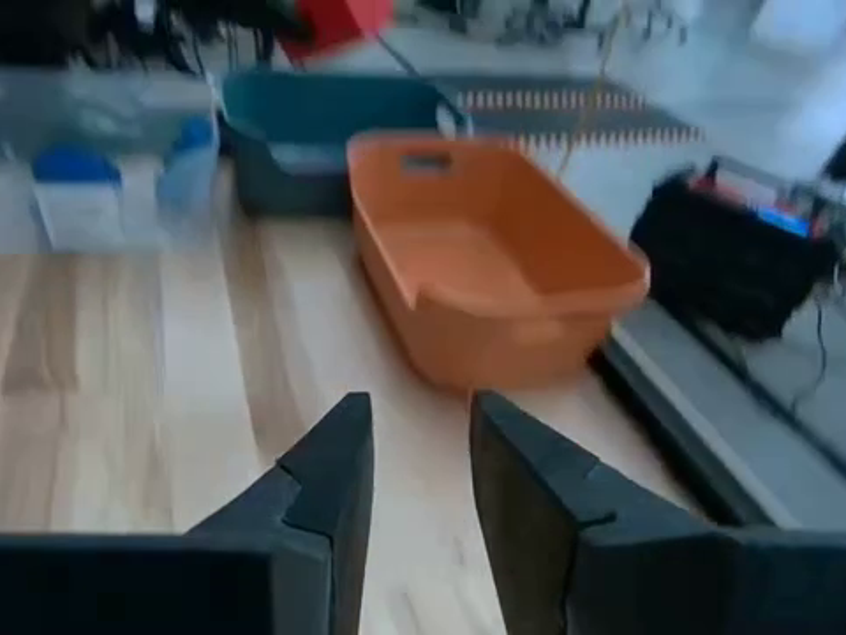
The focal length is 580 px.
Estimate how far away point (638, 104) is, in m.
3.667
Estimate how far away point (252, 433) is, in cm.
31.4
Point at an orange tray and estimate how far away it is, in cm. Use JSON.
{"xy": [504, 279], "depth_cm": 44.9}
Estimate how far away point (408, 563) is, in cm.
26.8
